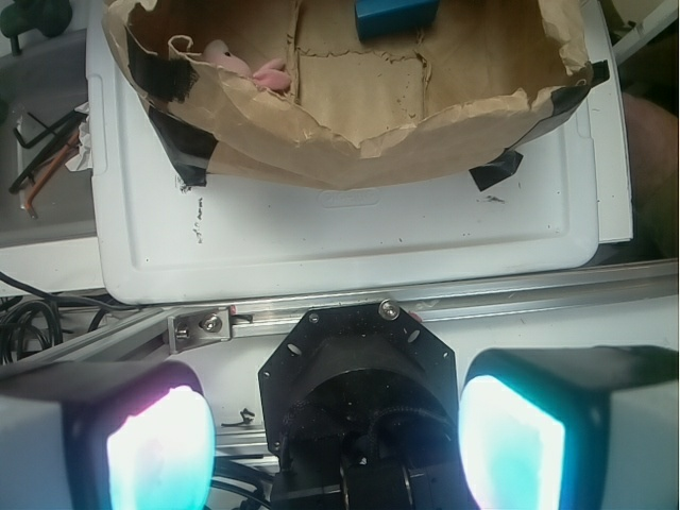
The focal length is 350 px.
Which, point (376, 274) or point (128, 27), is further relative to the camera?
point (376, 274)

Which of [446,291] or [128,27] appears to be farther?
[446,291]

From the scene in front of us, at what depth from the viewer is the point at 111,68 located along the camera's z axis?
290mm

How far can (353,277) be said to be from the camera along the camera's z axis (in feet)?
0.923

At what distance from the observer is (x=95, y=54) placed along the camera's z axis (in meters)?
0.290

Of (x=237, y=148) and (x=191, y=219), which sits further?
(x=191, y=219)

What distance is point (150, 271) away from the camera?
0.286 m

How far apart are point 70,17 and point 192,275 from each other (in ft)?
0.913

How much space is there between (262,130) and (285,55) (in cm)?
16.4

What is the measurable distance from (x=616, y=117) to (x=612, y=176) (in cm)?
5.4

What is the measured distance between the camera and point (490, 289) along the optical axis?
27.8 centimetres

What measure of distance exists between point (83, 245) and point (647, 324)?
493 mm

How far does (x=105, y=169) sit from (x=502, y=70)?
342mm

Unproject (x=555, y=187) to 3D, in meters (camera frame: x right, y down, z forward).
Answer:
(0.191, -0.059, 0.279)

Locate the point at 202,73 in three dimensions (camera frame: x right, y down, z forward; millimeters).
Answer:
(-54, -83, 152)

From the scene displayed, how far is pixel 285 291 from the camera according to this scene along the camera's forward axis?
11.13 inches

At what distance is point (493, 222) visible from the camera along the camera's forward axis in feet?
0.918

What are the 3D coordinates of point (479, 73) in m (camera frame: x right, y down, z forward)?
(0.130, -0.154, 0.280)

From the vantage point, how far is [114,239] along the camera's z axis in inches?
11.32

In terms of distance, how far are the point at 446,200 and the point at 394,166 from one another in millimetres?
122

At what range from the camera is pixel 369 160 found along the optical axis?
16.8cm
